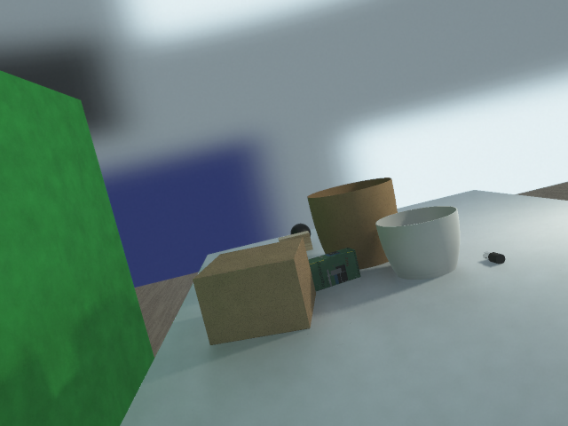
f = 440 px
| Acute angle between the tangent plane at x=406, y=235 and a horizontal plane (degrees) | 87 |
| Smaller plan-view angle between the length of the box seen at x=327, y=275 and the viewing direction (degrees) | 75 |
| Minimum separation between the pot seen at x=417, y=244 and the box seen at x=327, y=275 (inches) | 2 |
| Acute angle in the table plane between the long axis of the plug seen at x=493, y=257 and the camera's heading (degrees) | 9 |
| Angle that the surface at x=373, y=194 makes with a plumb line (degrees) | 0 |
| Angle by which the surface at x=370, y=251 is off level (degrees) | 78 |
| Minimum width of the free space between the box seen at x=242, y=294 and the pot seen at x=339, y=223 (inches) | 4 |
